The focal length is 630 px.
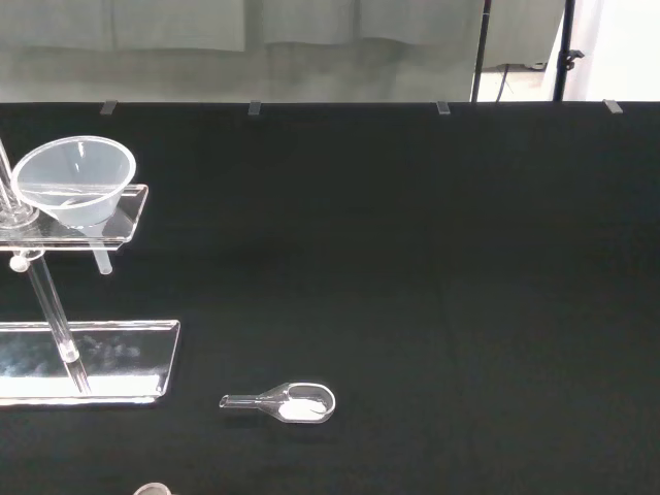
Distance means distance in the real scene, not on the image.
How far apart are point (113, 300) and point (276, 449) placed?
263 millimetres

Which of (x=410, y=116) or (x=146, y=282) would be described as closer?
(x=146, y=282)

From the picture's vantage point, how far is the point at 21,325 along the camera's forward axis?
662 mm

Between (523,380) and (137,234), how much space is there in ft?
1.574

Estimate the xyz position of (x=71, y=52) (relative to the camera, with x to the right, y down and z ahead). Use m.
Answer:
(-0.582, -0.439, 1.418)

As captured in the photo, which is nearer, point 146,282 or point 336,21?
point 146,282

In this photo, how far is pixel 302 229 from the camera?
0.796 metres

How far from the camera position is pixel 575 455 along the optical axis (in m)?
0.561

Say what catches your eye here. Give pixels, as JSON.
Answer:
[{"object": "transparent funnel stand", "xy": [88, 359]}]

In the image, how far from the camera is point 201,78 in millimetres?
1480

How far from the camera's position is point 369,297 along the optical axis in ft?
2.315

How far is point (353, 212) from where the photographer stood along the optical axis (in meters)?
0.825

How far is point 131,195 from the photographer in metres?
0.531

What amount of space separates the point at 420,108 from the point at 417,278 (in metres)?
0.416

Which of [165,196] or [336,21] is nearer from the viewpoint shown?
[165,196]

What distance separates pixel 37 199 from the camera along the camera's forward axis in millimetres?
484

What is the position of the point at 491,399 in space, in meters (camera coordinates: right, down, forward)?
(0.151, 0.144, 0.603)

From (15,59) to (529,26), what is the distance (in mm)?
1215
